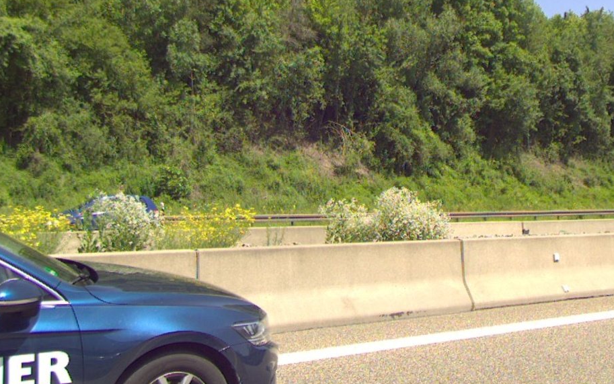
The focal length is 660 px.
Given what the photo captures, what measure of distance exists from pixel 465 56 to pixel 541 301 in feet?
138

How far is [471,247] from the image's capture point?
8400 millimetres

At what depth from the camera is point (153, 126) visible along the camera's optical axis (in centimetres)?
3532

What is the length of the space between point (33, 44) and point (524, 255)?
30.6 meters

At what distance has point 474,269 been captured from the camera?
8.41 meters

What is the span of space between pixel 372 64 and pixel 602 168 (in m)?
25.1

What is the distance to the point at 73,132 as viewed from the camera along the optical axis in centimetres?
3293

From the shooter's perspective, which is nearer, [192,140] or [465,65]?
[192,140]

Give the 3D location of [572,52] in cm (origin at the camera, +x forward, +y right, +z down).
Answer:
(5432, 2180, -1102)

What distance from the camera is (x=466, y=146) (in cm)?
4815

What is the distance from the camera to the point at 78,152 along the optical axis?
32.3 meters

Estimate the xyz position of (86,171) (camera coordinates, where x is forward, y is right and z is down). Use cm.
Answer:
(3178, -1060, -97)

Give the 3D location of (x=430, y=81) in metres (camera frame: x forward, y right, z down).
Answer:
(44.48, 8.28, -7.13)

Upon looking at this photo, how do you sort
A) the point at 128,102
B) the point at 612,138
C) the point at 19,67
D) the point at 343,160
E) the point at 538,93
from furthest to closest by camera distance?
the point at 612,138, the point at 538,93, the point at 343,160, the point at 128,102, the point at 19,67

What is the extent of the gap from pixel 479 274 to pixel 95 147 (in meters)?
28.3

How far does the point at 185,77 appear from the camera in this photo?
3941cm

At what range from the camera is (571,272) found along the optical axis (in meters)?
9.28

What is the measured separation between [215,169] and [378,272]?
28.2 m

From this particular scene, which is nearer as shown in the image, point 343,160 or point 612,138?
point 343,160

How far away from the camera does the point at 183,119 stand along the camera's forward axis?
3659cm

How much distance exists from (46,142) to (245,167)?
10.5 metres

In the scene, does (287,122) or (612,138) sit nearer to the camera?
(287,122)

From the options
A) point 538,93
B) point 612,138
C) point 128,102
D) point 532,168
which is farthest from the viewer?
point 612,138
